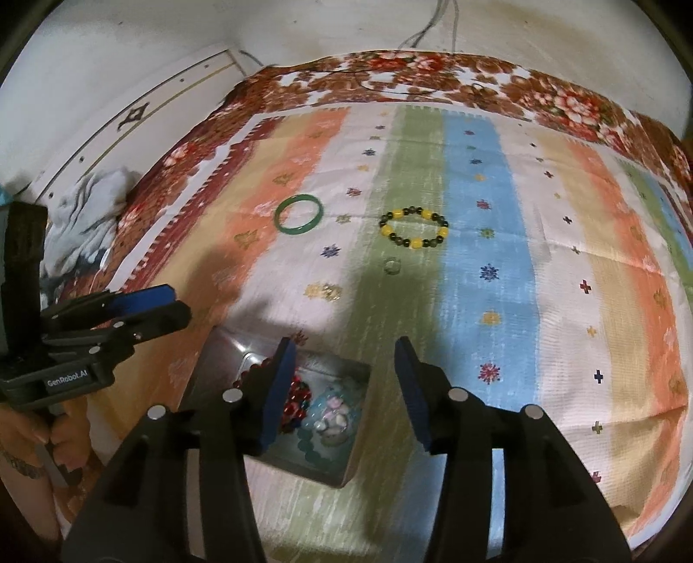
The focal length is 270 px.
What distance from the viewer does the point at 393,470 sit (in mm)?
178

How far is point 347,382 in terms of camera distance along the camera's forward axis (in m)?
0.222

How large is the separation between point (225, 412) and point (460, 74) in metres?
0.972

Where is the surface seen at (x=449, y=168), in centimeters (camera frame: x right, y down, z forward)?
(16.9, -18.3, 38.5)

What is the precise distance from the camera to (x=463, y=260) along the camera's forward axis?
286 millimetres

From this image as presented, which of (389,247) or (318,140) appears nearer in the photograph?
(389,247)

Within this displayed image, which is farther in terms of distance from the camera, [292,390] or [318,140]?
[318,140]

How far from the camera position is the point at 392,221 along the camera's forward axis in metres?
0.336

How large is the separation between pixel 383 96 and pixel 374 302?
60.7 centimetres

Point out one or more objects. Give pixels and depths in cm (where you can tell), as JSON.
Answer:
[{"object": "small ring", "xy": [392, 265]}, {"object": "crumpled grey cloth", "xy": [87, 208]}, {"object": "green bangle", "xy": [299, 213]}, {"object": "metal tin", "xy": [217, 360], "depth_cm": 21.2}, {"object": "small gold trinket", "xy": [325, 291], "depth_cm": 29.2}, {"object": "red bead bracelet", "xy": [297, 403]}]

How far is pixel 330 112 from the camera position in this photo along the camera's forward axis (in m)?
0.572

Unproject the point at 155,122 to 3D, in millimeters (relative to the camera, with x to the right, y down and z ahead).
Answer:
(-663, -548, 617)

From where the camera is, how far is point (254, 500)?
0.173 metres

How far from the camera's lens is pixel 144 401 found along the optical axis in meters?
0.235

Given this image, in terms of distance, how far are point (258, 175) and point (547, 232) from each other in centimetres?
49.2

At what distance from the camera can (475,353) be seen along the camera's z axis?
22.4cm

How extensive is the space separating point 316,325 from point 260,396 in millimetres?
192

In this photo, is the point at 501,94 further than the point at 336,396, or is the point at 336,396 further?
the point at 501,94
